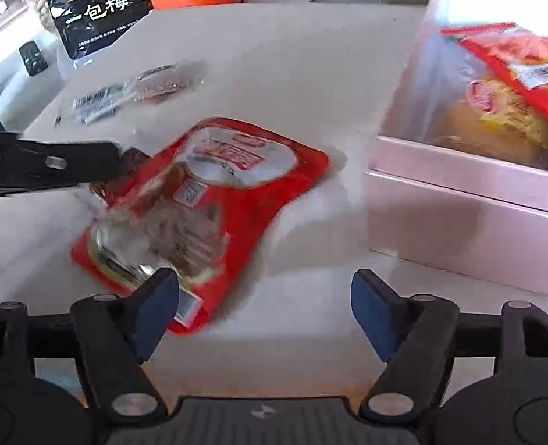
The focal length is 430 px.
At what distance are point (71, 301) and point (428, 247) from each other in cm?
17.5

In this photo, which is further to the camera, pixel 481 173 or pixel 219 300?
pixel 219 300

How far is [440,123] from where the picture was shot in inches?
7.79

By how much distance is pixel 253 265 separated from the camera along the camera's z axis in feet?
0.664

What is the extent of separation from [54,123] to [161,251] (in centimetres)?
18.8

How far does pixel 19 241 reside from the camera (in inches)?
9.36

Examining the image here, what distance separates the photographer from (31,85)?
625 mm

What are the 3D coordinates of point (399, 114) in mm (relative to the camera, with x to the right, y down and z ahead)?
(51, -43, 167)

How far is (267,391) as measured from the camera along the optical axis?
0.537 ft

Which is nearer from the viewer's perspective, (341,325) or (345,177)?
(341,325)

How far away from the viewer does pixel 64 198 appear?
0.834 feet

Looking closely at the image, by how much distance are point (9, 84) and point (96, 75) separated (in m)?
0.452

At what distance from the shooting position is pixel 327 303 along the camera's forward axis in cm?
18.4

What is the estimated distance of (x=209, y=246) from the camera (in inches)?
7.82

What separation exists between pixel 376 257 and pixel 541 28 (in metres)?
0.210

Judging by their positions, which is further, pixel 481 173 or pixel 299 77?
pixel 299 77

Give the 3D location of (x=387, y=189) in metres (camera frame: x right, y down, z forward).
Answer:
(0.045, -0.012, 0.167)

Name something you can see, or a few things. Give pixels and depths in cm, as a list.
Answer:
- pink box [519,213]: 14.0 cm
